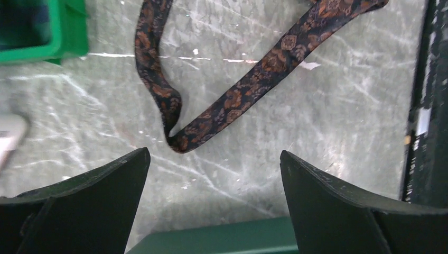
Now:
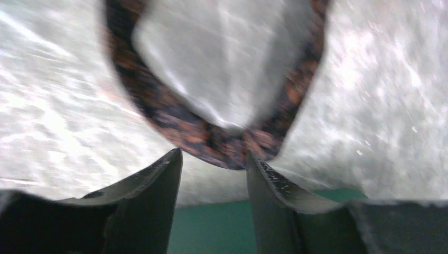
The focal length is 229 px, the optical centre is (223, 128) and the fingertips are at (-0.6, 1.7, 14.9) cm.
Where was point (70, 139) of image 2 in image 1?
[82, 166]
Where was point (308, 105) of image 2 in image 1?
[254, 148]
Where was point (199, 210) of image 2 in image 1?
[170, 236]
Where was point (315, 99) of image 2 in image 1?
[259, 145]
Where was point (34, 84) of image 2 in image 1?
[72, 123]
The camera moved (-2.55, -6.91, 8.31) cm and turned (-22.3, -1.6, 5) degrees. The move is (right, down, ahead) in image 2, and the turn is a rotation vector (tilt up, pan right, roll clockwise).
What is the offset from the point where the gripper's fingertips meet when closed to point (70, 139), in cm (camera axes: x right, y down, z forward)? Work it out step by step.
In image 1: (82, 166)
Lens distortion: small
Corrected for the turn = (82, 166) rotated by (22.3, 1.6, -5) degrees = (90, 88)
Shift in y = 88 - 139 = -51 px
Pixels from centre = 88 - 128 = -40 px
Depth = (focal length * move down - pixels from centre * move ahead) / shift = (229 * (-6.91) - (-40) * 8.31) / (-51) = (-1582.39 - (-332.4)) / (-51) = -1249.99 / (-51) = 24.5 cm
Right of the camera: about -16.6 cm
Down from the camera: about 1.2 cm
From the fingertips = (right, down, depth) - fingertips = (-16.6, 1.2, 24.5) - (-0.6, 1.7, 14.9) = (-16.0, -0.5, 9.6) cm
Between the fingers? no
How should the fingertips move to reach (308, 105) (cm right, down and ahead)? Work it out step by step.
In image 1: (254, 148)
Lens distortion: small
Corrected for the turn = (254, 148) rotated by (22.3, 1.6, -5) degrees = (260, 53)
Shift in y = 53 - 105 = -52 px
Pixels from centre = 53 - 128 = -75 px
Depth = (focal length * move down - pixels from centre * move ahead) / shift = (229 * (-6.91) - (-75) * 8.31) / (-52) = (-1582.39 - (-623.25)) / (-52) = -959.14 / (-52) = 18.4 cm
Right of the camera = (x - centre x) * depth / focal length = (308 - 223) * 18.4 / 229 = 6.8 cm
Down from the camera = (y - centre y) * depth / focal length = (105 - 128) * 18.4 / 229 = -1.8 cm
From the fingertips = (right, down, depth) - fingertips = (6.8, -1.8, 18.4) - (-0.6, 1.7, 14.9) = (7.4, -3.5, 3.5) cm
Between the fingers? no
